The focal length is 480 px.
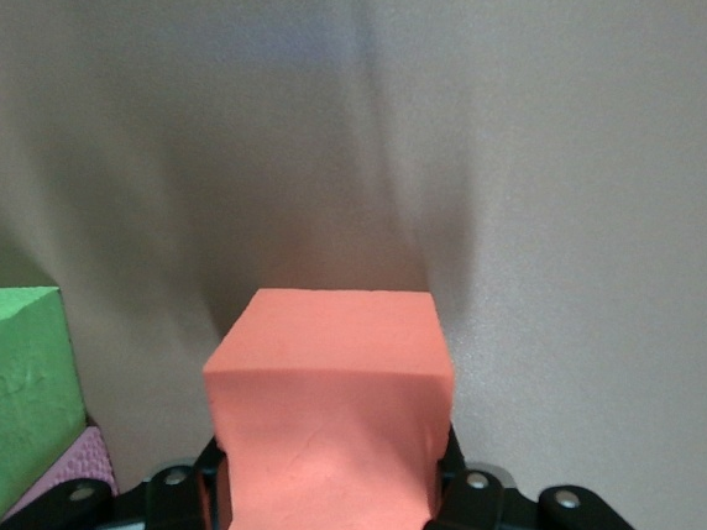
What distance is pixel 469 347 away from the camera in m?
0.175

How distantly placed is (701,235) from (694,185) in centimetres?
1.8

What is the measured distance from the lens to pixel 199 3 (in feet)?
0.473

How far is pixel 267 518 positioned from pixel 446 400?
59mm

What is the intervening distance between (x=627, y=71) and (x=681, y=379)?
116mm

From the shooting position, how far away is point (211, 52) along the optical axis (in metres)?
0.148

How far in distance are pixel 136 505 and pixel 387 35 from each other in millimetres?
143

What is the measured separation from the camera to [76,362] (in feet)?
0.601

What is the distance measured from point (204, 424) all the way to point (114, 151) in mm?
106

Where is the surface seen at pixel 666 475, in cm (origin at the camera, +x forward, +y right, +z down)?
(18.9, 12.9, 8.6)

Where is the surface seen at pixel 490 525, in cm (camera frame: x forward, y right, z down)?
(9.3, 2.7, 5.2)

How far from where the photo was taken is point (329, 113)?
152mm

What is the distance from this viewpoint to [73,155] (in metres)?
0.159

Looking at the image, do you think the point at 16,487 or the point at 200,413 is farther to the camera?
the point at 200,413

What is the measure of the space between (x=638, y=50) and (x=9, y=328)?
0.213 metres

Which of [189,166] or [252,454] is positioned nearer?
[252,454]

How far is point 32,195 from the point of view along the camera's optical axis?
16.4 centimetres

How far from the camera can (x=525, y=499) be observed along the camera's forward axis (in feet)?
0.373

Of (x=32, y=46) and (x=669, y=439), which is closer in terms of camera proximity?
(x=32, y=46)

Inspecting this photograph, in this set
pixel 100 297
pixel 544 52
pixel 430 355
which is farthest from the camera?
pixel 100 297

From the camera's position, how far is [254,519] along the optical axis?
12.8 cm

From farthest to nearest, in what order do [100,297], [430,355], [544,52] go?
[100,297] > [544,52] > [430,355]

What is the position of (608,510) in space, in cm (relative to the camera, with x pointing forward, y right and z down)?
(10.1, 5.6, 5.4)
